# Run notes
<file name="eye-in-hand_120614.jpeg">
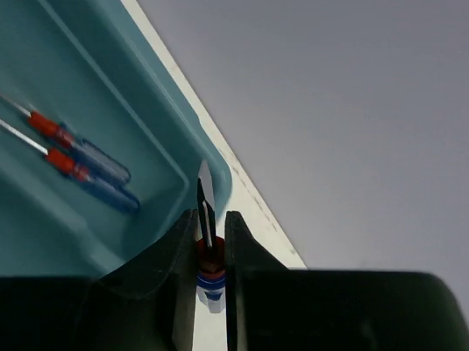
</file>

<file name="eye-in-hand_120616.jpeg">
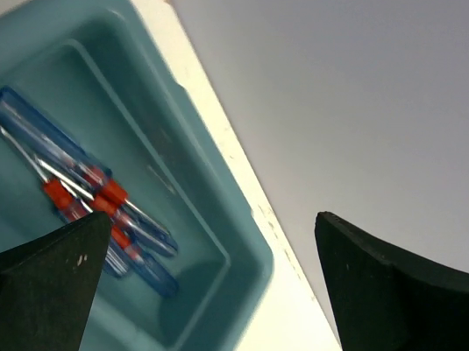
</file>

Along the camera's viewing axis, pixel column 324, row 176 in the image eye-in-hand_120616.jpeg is 15.7 in out.
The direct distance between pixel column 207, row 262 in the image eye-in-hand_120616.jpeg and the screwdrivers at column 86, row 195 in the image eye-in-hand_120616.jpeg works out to 5.6 in.
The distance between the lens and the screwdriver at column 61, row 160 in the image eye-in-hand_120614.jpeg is 11.0 in.
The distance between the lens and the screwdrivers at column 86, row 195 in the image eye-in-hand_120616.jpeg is 10.1 in.
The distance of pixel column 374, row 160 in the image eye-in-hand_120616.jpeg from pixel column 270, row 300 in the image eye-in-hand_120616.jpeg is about 11.0 in.
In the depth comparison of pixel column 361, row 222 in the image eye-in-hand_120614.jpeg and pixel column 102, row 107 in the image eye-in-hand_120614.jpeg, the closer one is pixel column 102, row 107 in the image eye-in-hand_120614.jpeg.
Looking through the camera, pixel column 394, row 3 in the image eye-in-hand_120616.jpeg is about 9.2 in away.
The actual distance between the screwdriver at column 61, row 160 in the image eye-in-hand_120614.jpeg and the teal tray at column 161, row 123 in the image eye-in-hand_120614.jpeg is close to 3.5 in.
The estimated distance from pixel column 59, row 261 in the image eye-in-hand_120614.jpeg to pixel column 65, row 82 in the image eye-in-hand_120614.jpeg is 5.6 in.
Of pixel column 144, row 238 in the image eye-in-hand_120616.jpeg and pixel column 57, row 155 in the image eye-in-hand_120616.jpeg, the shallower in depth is pixel column 57, row 155 in the image eye-in-hand_120616.jpeg.
